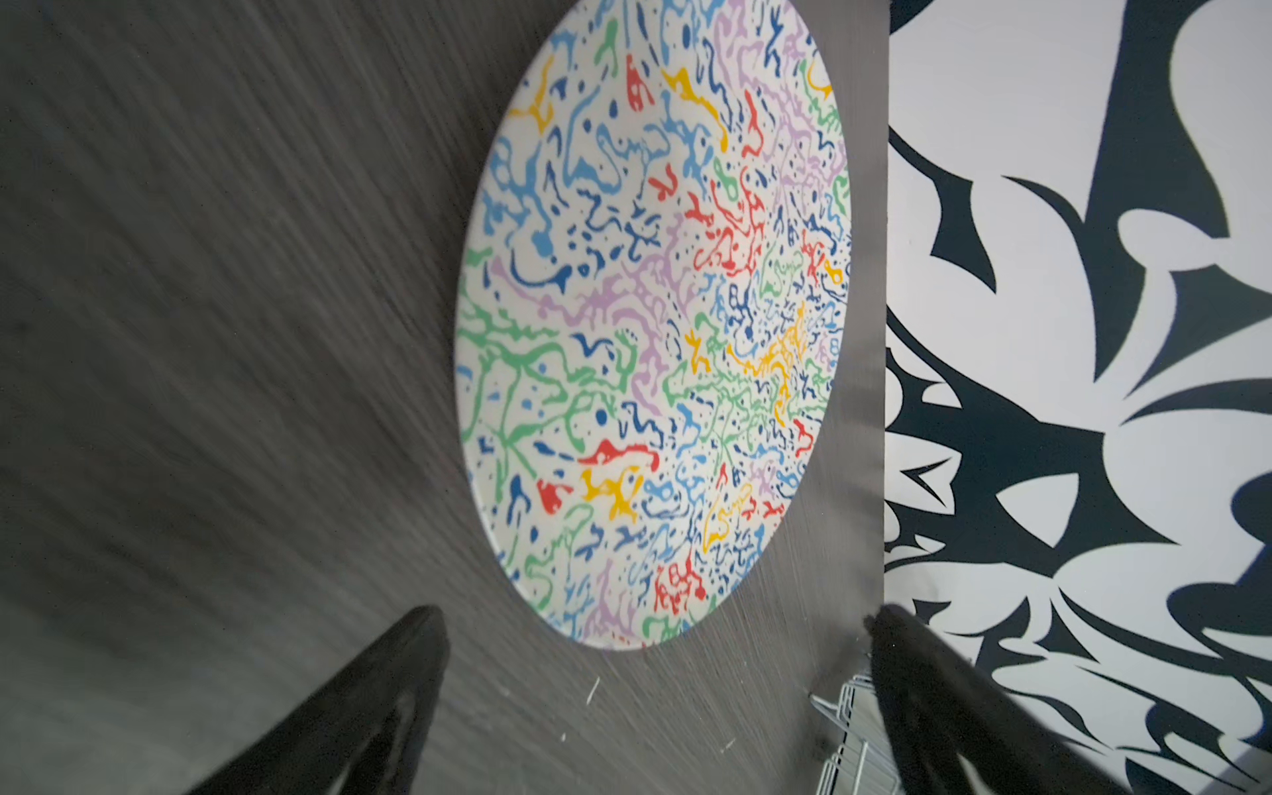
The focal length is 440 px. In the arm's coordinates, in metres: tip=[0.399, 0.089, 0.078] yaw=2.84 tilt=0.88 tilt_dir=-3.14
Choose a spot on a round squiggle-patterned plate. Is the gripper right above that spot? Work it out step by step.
Round squiggle-patterned plate: at (656, 274)
Going straight down, the gripper lands at: (514, 545)
Gap right in the picture ≈ 0.065 m
Gap up in the picture ≈ 0.070 m
Picture right, in the arm's axes = (cos(yaw), sin(yaw)) = (cos(2.84), sin(2.84)) = (-0.955, 0.297)
Picture up, in the arm's axes = (-sin(yaw), cos(yaw)) = (-0.297, -0.955)
Move = gap right × picture right + gap up × picture up = 0.065 × (-0.955, 0.297) + 0.070 × (-0.297, -0.955) = (-0.083, -0.048) m
Goal = tip + move = (0.399, 0.089) + (-0.083, -0.048) = (0.316, 0.041) m
Distance to move = √((-0.083)² + (-0.048)²) = 0.096 m
Lined up (within 0.02 m)? 0.096 ≥ 0.02, so no
